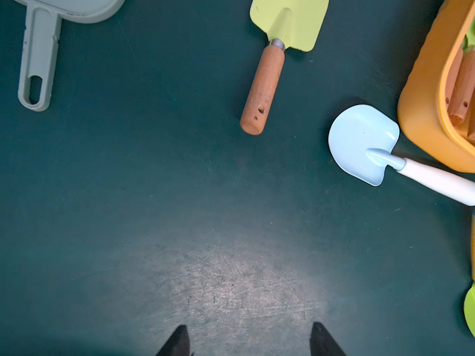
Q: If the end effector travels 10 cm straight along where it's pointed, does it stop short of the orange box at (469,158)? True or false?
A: true
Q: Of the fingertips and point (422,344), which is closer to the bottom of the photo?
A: Point (422,344) is closer to the bottom edge than the fingertips.
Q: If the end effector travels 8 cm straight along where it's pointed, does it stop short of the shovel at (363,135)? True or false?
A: true
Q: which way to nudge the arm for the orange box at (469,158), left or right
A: It's right for the orange box at (469,158).
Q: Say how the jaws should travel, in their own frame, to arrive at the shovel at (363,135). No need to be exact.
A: Go 5 in right, 1 in up and 8 in forward.
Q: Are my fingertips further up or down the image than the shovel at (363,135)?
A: In the image, the fingertips appear further down.
